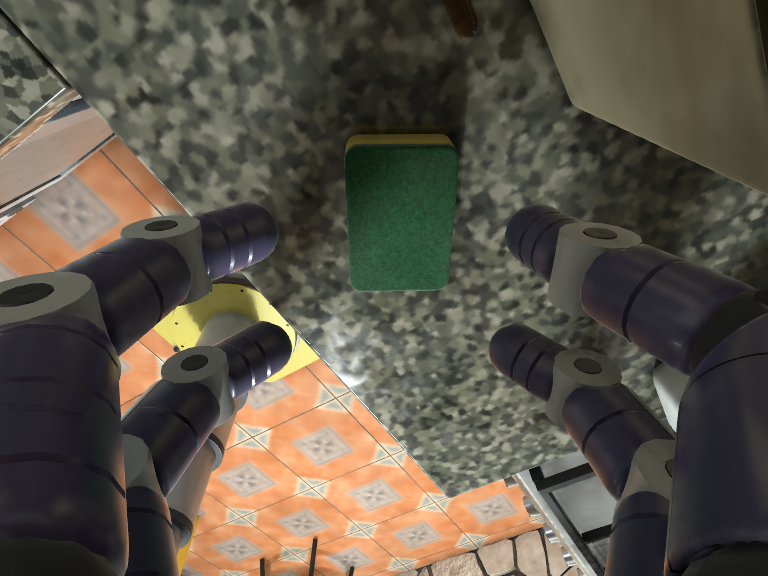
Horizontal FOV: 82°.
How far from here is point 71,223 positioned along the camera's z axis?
4.082 ft

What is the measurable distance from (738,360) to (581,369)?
3.69 inches

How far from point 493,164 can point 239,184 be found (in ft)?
0.536

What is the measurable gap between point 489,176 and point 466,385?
0.186 m

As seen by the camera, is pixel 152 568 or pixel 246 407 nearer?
pixel 152 568

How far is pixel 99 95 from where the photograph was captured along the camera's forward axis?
0.829 ft

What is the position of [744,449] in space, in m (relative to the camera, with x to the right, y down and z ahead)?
(0.054, 0.024, 0.066)

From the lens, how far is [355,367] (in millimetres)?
369

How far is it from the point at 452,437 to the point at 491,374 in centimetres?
8.5

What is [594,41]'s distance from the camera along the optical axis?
0.186 metres

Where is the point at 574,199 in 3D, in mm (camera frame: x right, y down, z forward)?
(128, -59, 296)

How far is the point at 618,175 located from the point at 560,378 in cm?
17.6

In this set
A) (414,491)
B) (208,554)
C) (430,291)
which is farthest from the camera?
(208,554)

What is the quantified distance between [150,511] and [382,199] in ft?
0.615

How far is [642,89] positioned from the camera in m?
0.169

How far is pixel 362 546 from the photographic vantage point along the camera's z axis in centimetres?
220.0

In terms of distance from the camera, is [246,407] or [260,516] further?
[260,516]

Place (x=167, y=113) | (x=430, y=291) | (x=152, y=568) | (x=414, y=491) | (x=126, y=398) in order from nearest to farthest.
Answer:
1. (x=152, y=568)
2. (x=167, y=113)
3. (x=430, y=291)
4. (x=126, y=398)
5. (x=414, y=491)

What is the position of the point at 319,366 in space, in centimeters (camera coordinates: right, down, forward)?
(-22.8, 27.8, 155.8)

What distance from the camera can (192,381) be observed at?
0.171m

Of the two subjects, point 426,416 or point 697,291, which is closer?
point 697,291

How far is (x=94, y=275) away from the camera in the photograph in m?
0.119

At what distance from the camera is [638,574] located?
10.8 centimetres
